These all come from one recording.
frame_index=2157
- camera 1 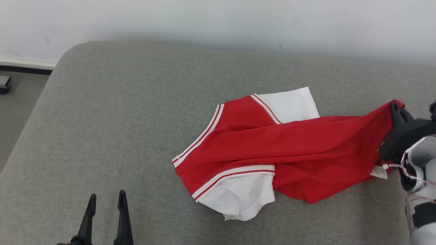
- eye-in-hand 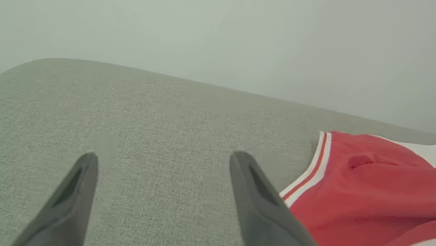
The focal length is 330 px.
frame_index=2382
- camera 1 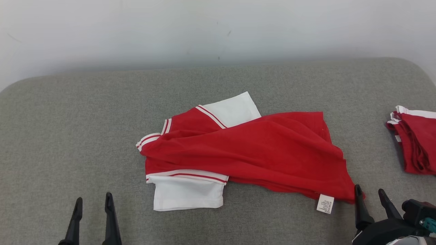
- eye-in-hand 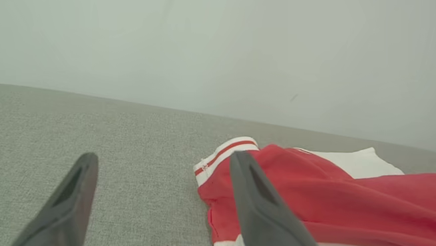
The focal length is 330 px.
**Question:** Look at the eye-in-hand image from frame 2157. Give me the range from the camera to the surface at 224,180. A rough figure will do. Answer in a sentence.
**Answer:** The depth at the surface at 224,180 is 28 cm.

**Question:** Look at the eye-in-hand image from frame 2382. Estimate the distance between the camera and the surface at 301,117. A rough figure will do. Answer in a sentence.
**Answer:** In camera coordinates, the surface at 301,117 has a depth of 69 cm.

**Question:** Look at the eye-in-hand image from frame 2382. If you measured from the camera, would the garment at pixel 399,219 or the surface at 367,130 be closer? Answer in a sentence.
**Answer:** Measured from the camera, the closer of the garment at pixel 399,219 and the surface at 367,130 is the garment at pixel 399,219.

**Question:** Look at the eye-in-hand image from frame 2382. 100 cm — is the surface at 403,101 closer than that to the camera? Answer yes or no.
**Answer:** yes

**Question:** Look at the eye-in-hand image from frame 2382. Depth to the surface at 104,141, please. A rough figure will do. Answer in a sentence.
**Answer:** The camera is separated from the surface at 104,141 by 32 cm.

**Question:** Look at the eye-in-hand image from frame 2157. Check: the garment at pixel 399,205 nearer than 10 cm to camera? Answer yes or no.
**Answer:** no

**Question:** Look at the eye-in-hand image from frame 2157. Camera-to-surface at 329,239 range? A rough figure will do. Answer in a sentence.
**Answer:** From the lens, the surface at 329,239 is about 23 cm away.

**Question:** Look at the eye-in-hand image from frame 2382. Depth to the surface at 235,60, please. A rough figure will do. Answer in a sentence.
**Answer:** The distance between the camera and the surface at 235,60 comes out to 62 cm.

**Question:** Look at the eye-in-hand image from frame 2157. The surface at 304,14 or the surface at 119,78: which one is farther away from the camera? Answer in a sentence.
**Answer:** When the surface at 304,14 and the surface at 119,78 are compared by camera distance, the farther is the surface at 304,14.

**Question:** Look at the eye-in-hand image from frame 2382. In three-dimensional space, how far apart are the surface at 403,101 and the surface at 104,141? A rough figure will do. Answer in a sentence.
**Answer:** Measured in 3D, the distance from the surface at 403,101 to the surface at 104,141 is 61 cm.

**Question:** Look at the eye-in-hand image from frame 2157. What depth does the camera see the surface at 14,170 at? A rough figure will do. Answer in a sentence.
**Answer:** From where the picture was taken, the surface at 14,170 is about 24 cm away.

